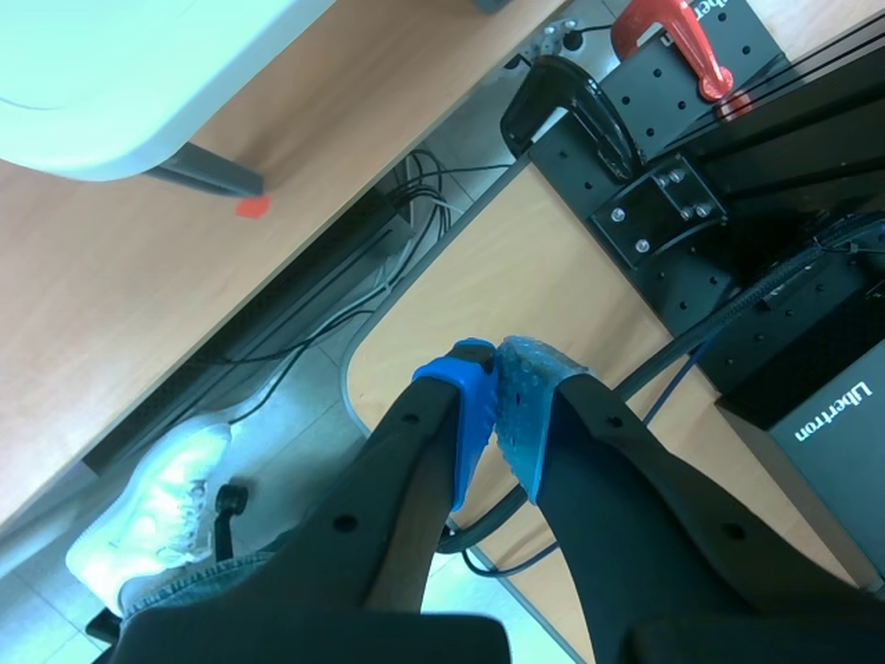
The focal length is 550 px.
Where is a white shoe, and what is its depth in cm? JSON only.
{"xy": [145, 533], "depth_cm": 66.2}
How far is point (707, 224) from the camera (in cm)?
37.4
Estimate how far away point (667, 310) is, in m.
0.426
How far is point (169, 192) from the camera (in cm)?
42.9
